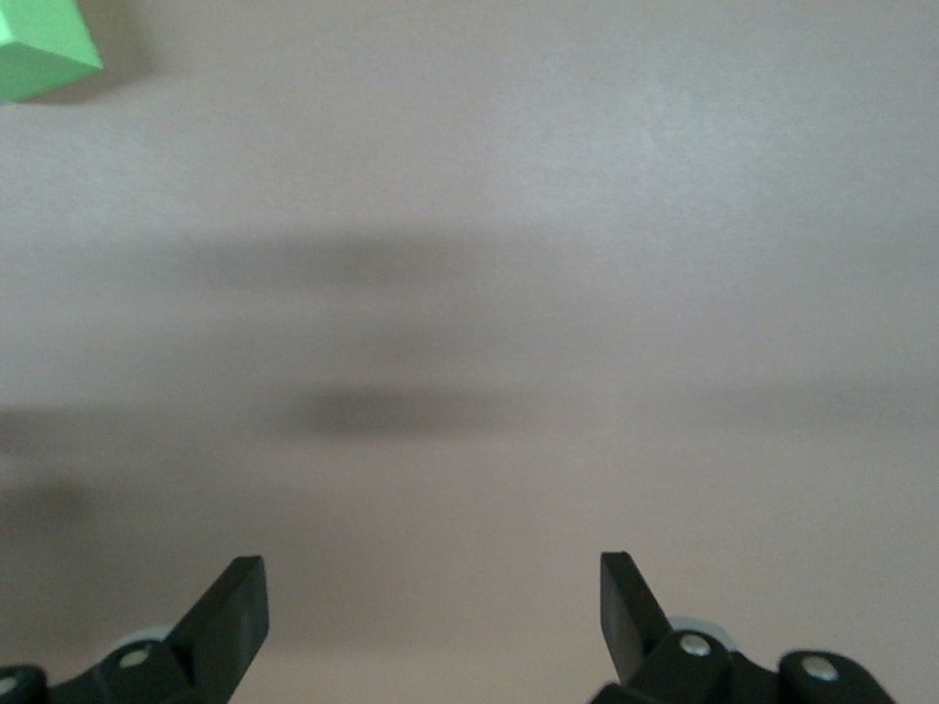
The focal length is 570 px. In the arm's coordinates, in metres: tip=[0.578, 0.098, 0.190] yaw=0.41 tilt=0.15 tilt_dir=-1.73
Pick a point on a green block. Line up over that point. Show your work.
Green block: pixel (47, 50)
Where the gripper would land: (477, 376)
Error right in the image ≈ -0.212 m
Error up in the image ≈ 0.179 m
Image right, in the arm's axes = (cos(yaw), sin(yaw)) = (cos(0.41), sin(0.41)) = (0.917, 0.399)
Image up, in the arm's axes = (-sin(yaw), cos(yaw)) = (-0.399, 0.917)
Move = error right · image right + error up · image up = -0.212 · (0.917, 0.399) + 0.179 · (-0.399, 0.917) = (-0.266, 0.080) m
New position = tip + move = (0.578, 0.098) + (-0.266, 0.080) = (0.312, 0.178) m
Length of the move = √((-0.266)² + 0.080²) = 0.278 m
Lined up already (within 0.02 m)? 0.278 ≥ 0.02, so no
